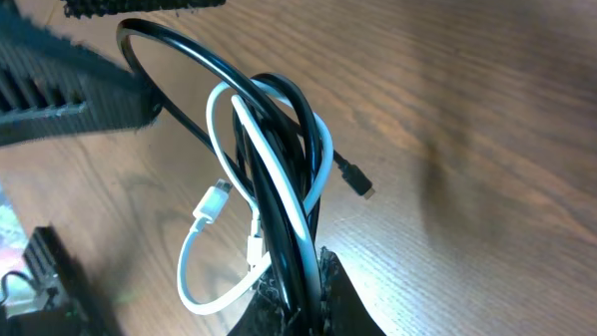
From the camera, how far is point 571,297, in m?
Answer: roughly 0.207 metres
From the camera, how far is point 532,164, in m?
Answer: roughly 0.230 metres
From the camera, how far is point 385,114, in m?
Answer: roughly 0.290 metres
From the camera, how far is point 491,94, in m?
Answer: roughly 0.251 metres
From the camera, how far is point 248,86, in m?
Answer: roughly 0.089 metres
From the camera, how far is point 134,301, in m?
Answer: roughly 0.415 metres
